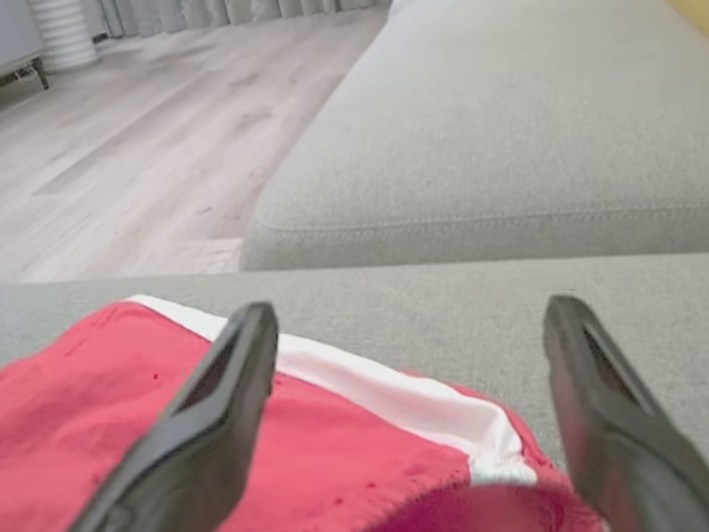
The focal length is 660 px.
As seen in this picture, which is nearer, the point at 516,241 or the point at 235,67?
the point at 516,241

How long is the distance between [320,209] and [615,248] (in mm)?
262

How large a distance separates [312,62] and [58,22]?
132.9cm

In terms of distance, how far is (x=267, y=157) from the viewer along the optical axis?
177.0 centimetres

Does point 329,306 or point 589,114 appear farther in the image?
point 589,114

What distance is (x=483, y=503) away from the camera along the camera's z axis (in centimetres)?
19.1

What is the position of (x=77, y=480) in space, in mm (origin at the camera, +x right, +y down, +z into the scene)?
(-106, 82, 260)

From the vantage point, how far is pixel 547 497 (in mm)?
192

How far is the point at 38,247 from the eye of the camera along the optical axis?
4.961ft

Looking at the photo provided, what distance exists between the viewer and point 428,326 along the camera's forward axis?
14.11 inches

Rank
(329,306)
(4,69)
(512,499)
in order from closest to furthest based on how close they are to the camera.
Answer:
(512,499) < (329,306) < (4,69)

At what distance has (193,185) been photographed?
1.679 m

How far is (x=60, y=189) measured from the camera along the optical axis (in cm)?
182.5

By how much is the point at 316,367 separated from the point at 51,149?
2.125 m

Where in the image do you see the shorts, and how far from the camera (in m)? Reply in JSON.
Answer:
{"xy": [52, 444], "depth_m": 0.293}

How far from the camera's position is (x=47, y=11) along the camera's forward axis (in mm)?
3082

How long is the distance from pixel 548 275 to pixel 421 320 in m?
0.090

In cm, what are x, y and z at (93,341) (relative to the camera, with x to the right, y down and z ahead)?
(-13.9, 4.0, 36.3)
